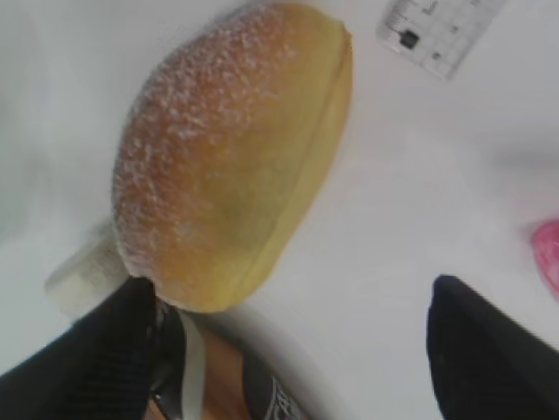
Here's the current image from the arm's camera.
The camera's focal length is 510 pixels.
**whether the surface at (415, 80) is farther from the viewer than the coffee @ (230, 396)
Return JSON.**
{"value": false}

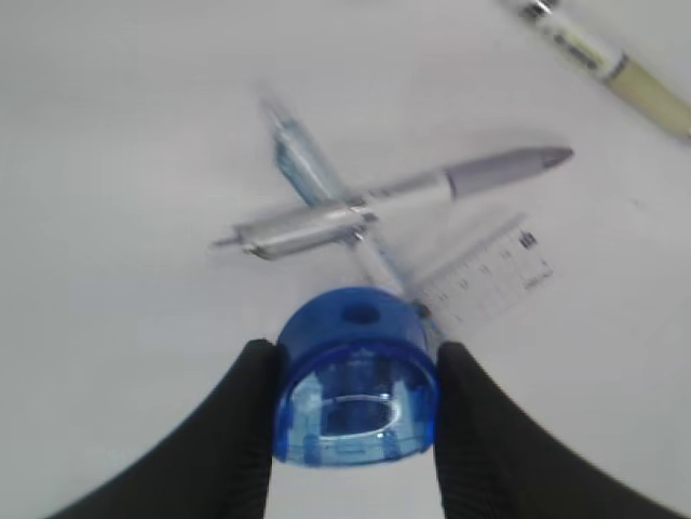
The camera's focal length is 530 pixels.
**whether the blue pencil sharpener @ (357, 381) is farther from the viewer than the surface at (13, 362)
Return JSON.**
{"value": false}

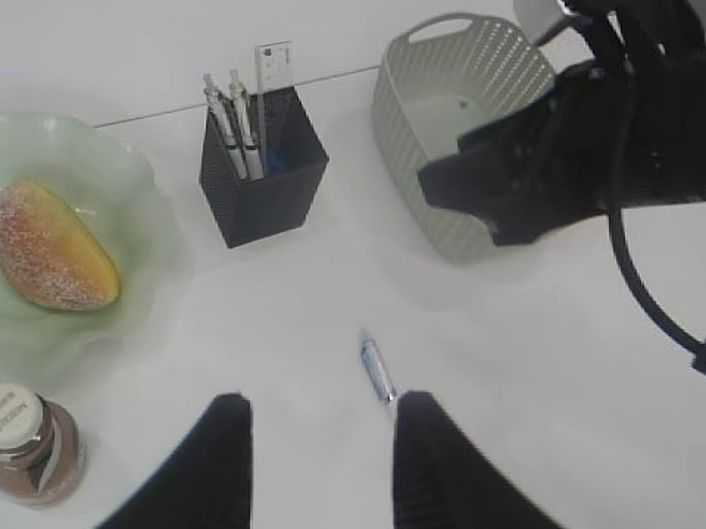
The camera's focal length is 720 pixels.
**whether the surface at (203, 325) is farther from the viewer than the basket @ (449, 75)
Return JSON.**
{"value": false}

